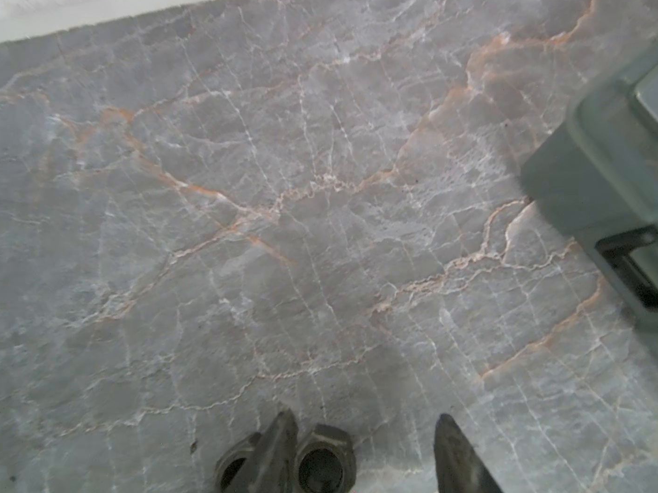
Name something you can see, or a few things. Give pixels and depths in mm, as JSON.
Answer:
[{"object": "organizer box", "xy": [635, 176], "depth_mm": 75}, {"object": "dark hex nut", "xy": [325, 467], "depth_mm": 107}]

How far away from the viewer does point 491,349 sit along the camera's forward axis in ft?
0.37

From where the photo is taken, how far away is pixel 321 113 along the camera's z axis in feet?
0.46

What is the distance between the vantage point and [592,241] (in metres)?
0.10

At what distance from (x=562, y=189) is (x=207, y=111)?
0.15 metres

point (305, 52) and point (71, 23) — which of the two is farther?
point (71, 23)

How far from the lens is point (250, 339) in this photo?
0.13 meters

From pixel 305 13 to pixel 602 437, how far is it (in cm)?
20.7

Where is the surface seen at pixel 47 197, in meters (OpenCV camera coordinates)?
(-0.119, -0.020, 0.150)

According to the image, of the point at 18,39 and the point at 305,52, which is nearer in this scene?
the point at 305,52

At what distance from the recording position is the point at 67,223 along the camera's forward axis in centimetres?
14.7

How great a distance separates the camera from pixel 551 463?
104 millimetres

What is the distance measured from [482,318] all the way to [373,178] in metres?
0.07

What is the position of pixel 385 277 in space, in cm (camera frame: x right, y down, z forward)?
(2.4, 1.2, 12.4)

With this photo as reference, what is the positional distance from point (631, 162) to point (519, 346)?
0.225 feet

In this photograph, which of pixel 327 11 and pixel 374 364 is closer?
pixel 374 364

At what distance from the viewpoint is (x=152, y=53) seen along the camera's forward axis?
15.7 centimetres

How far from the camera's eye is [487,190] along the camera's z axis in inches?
4.89
